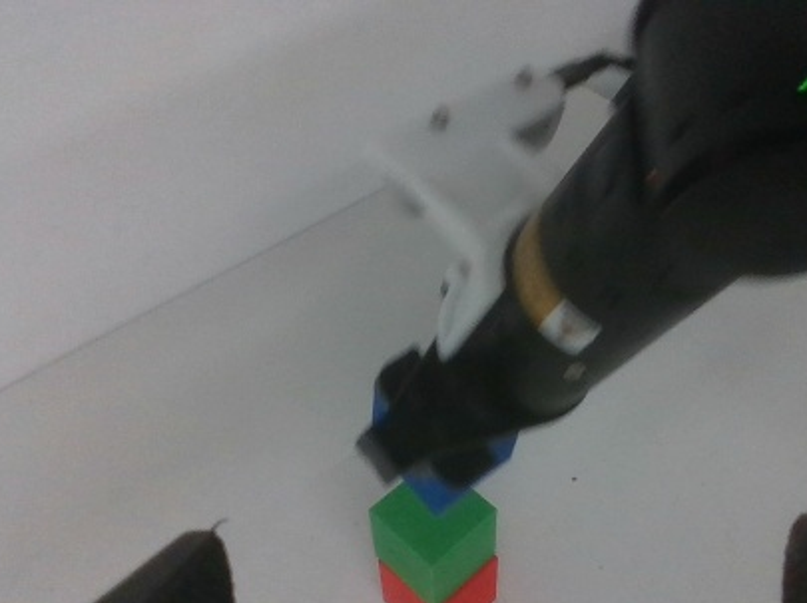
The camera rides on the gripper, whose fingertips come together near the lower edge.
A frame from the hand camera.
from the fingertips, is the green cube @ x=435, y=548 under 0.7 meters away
yes
